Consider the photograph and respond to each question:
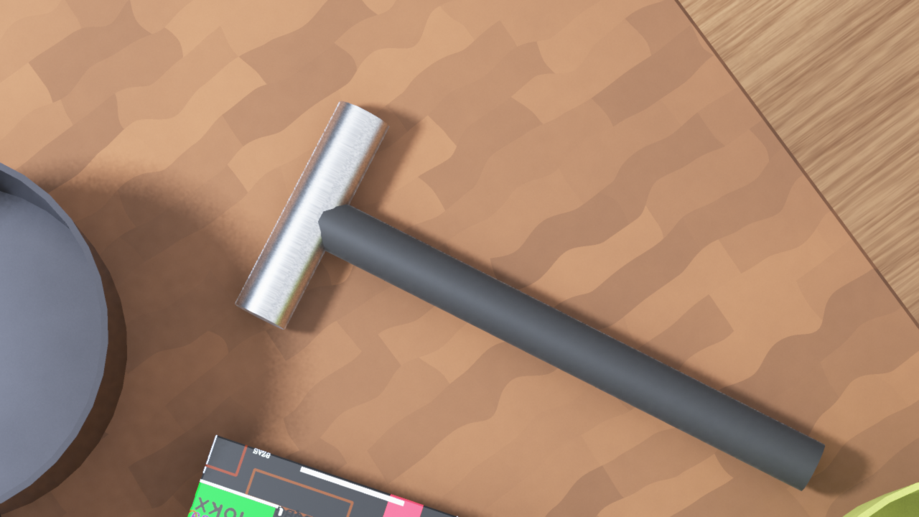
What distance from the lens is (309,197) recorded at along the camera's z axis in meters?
1.309

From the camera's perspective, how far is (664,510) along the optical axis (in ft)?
4.327

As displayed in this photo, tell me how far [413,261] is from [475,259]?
39 millimetres

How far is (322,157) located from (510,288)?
109 mm

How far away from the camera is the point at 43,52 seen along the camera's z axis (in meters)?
1.343

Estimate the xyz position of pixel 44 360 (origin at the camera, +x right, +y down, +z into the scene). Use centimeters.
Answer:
(-19.9, 4.9, 132.2)

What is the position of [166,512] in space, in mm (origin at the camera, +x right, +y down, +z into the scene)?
(-140, 121, 1318)

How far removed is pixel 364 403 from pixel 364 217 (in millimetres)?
90

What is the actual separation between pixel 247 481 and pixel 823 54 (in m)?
1.059

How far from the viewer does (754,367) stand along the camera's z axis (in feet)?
4.353

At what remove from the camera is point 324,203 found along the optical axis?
1.309 metres

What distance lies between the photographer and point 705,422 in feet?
4.263

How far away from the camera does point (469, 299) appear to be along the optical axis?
4.280 feet

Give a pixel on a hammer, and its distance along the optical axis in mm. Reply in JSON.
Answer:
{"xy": [492, 306], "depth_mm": 1304}

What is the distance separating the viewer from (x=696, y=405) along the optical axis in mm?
1299
